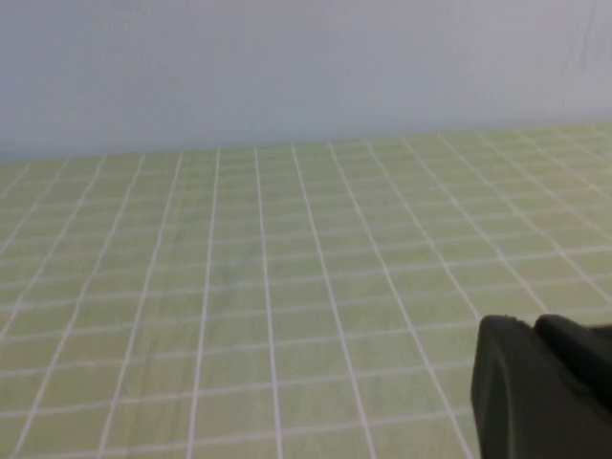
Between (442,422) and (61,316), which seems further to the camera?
(61,316)

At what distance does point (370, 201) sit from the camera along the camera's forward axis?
0.578 metres

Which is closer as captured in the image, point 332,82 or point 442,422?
point 442,422

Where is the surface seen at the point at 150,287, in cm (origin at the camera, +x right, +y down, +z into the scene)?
(-11.9, 3.9, 45.4)

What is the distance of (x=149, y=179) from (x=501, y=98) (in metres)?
0.450

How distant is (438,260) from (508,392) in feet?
1.262

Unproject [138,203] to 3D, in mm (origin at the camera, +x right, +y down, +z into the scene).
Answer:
(-172, -36, 606)

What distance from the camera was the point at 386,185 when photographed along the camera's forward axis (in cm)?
61.1

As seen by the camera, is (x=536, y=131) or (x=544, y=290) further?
(x=536, y=131)

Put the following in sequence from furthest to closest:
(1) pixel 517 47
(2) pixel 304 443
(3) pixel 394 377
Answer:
(1) pixel 517 47 > (3) pixel 394 377 > (2) pixel 304 443

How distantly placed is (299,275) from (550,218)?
236 mm

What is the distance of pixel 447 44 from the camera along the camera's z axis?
702mm

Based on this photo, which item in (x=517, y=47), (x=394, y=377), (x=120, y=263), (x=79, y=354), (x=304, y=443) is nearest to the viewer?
(x=304, y=443)

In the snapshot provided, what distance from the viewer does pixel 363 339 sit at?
1.245ft

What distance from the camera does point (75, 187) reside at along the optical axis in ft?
2.139

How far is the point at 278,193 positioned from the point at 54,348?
0.943 feet

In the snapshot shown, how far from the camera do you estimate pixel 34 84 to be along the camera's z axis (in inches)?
26.63

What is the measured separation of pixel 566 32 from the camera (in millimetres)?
707

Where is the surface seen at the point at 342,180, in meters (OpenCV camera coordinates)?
(0.044, -0.063, 0.633)

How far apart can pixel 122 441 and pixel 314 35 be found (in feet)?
1.700

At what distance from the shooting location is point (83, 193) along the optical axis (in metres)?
0.635

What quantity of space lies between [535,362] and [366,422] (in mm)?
241

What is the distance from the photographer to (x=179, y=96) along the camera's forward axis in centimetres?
70.4
